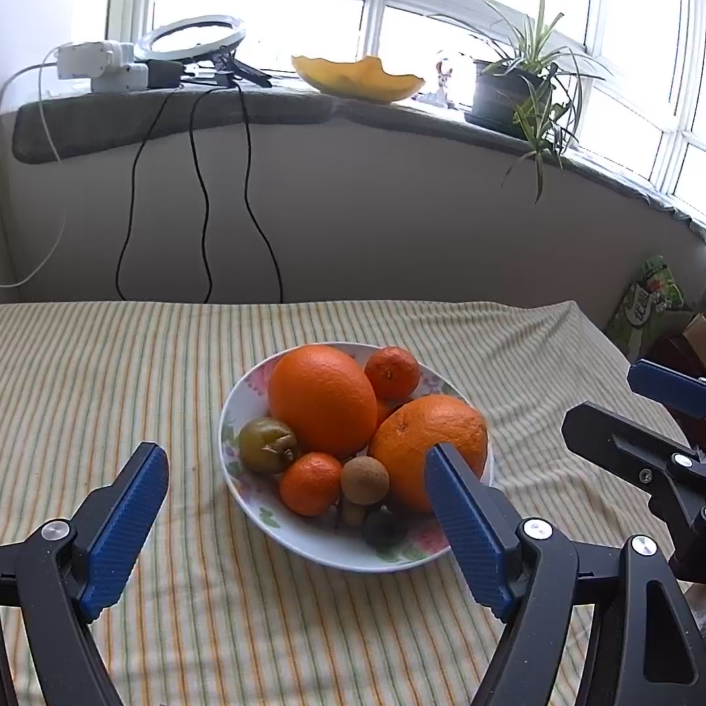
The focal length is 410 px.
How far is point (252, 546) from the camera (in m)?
0.21
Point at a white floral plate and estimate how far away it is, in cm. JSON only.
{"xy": [239, 482], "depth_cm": 21.1}
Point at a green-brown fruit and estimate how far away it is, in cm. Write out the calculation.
Location: (265, 444)
Opposite edges: (244, 425), (287, 468)
Size in the image = √((287 − 244)² + (468 − 425)²) = 61 px
True size ≈ 3.3 cm
Depth = focal length × true size / size in the image = 410 × 3.3 / 61 = 22.2 cm
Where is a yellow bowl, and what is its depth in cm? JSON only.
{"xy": [357, 77], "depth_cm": 42.0}
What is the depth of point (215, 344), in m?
0.35
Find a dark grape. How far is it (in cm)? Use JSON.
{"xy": [384, 528], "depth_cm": 19.3}
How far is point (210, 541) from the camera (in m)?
0.21
